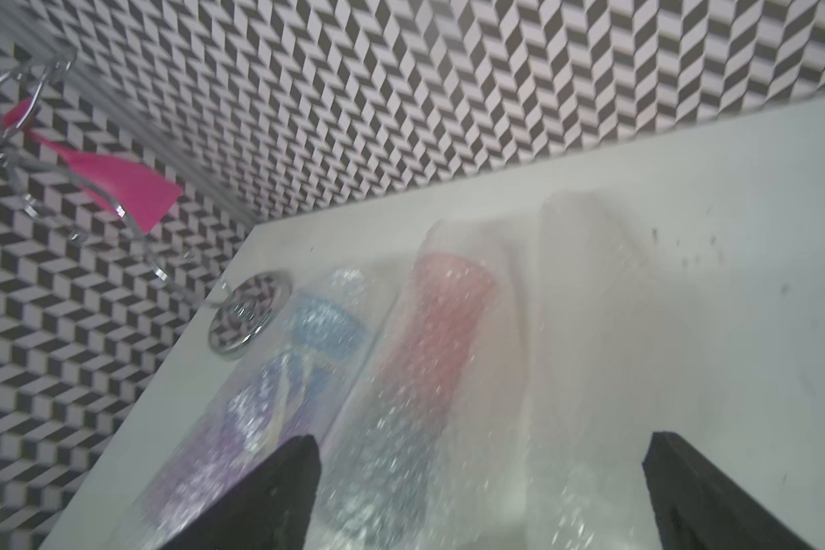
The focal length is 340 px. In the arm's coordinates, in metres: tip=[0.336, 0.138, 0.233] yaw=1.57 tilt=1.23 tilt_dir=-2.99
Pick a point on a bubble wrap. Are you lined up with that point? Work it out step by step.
Bubble wrap: pixel (252, 403)
Spot straight below the gripper: (569, 534)
Error right in the image: about -0.280 m
Error up in the image: about 0.097 m
Image right, in the arm's axes = (cos(yaw), sin(yaw)) = (cos(1.57), sin(1.57)) = (0.001, 1.000)
Image up, in the arm's axes = (-sin(yaw), cos(yaw)) = (-1.000, 0.001)
Move = error right * image right + error up * image up = -0.280 * (0.001, 1.000) + 0.097 * (-1.000, 0.001) = (-0.097, -0.280) m
Target = tip + move = (0.336, 0.138) + (-0.097, -0.280) = (0.239, -0.142) m
Distance to move = sqrt((-0.097)^2 + (-0.280)^2) = 0.296 m
Lined up (within 0.02 m)? 0.296 >= 0.02, so no
